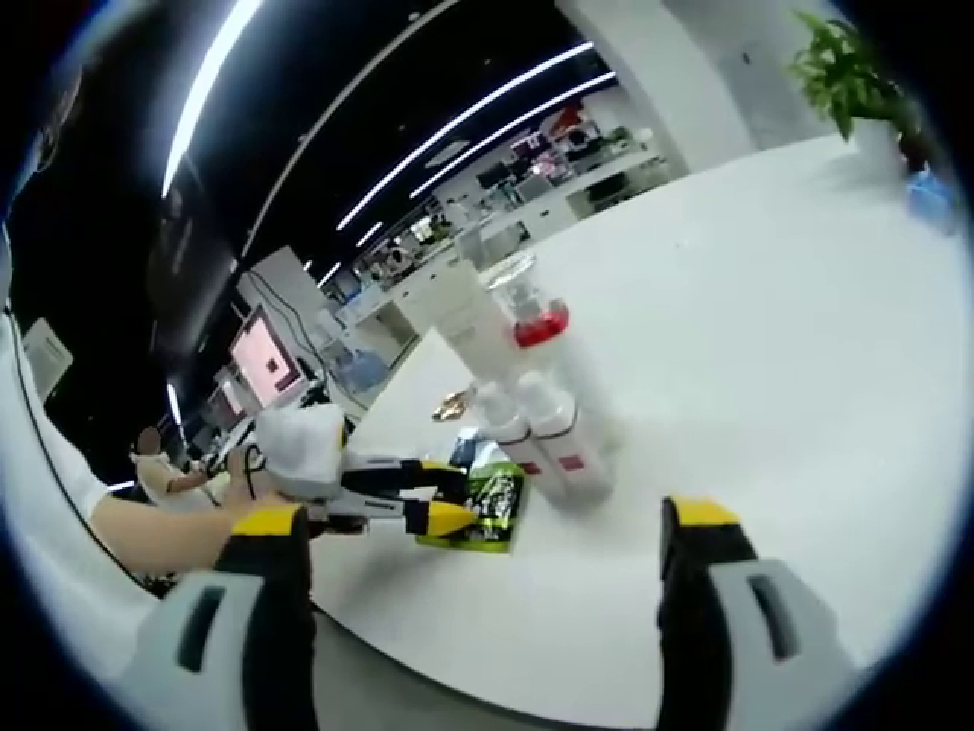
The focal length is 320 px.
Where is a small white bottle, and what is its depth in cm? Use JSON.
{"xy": [556, 419], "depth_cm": 18.3}
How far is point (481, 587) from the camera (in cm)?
20.6
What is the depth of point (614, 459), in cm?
23.8
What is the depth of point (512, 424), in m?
0.20
